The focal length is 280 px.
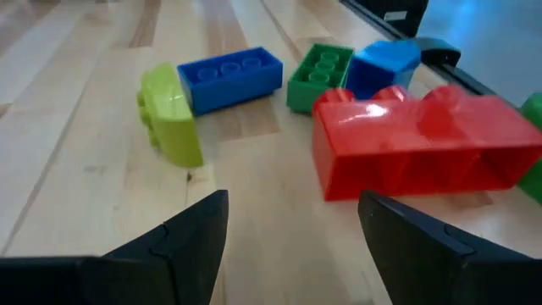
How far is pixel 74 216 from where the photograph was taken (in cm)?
12.6

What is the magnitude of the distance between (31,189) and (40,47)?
0.199 metres

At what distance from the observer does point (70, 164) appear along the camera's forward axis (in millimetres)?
150

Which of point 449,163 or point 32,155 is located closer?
point 449,163

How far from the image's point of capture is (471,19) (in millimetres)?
2653

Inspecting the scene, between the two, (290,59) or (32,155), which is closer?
(32,155)

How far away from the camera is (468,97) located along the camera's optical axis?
14.0 centimetres

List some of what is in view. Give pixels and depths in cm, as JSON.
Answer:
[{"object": "glossy red brick", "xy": [419, 140], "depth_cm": 11.8}]

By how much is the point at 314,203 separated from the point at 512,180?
0.099 m

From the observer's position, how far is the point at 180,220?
0.077m

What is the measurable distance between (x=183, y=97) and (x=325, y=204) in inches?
3.51

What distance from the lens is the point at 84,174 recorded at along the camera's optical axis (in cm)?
14.4

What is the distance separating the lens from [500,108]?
133 mm

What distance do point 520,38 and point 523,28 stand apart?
269mm

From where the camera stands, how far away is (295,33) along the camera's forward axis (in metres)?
0.284

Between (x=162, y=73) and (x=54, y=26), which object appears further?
(x=54, y=26)

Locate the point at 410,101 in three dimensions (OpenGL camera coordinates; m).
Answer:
(0.070, 0.027, -0.138)

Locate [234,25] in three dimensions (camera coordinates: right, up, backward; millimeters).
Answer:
(-42, 141, -299)
